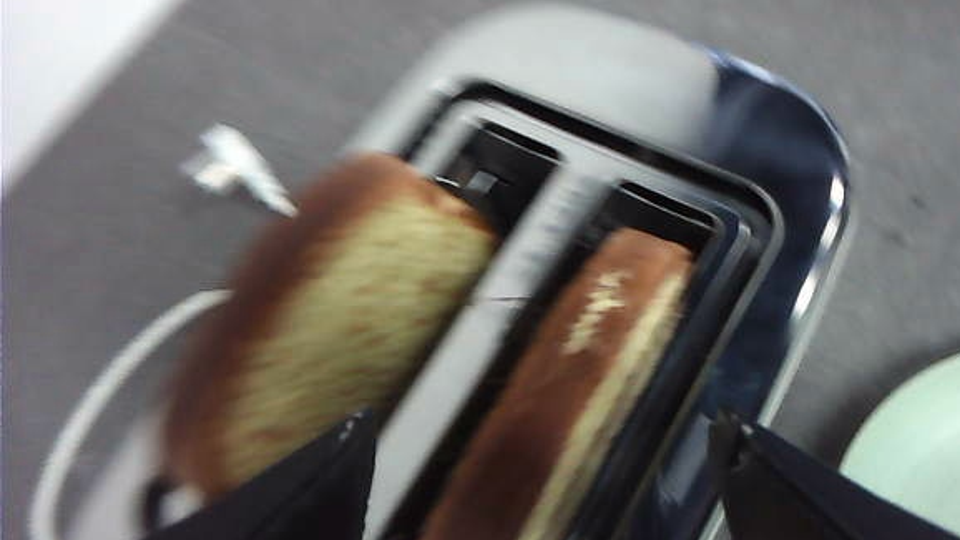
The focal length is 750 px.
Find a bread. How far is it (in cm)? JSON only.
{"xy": [324, 321], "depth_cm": 20.6}
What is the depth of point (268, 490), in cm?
9.9
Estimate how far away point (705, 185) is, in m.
0.229
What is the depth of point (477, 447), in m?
0.169
